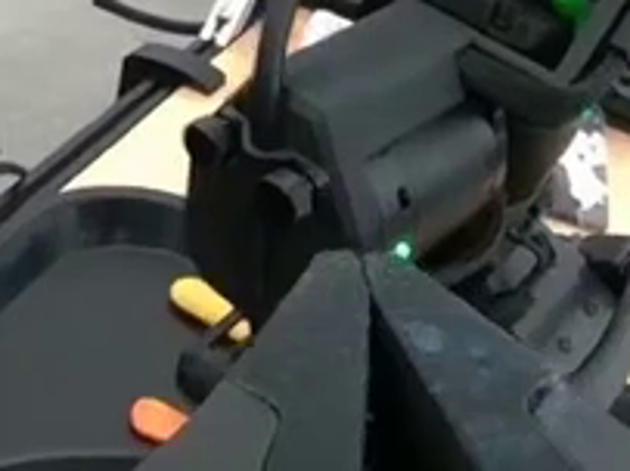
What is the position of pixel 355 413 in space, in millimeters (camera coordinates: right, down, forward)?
(3, 12, 72)

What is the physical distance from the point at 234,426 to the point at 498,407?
0.02 m

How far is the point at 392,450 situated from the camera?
0.294 feet

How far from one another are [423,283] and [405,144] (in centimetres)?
14.1

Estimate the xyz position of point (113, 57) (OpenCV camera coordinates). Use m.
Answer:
(-0.473, -0.419, 2.313)

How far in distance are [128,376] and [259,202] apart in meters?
0.20

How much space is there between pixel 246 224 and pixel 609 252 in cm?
15.9

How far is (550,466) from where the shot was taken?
65 mm

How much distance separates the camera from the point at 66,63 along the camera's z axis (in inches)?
87.93

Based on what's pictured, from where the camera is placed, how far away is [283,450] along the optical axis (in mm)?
66

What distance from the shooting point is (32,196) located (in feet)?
1.59

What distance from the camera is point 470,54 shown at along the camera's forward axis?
0.802 feet

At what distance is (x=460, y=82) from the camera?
9.71 inches

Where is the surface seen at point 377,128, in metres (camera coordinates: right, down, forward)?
(0.014, -0.025, 0.231)

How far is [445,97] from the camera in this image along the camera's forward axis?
244 mm

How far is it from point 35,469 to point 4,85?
1878 mm

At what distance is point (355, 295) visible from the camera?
93 millimetres
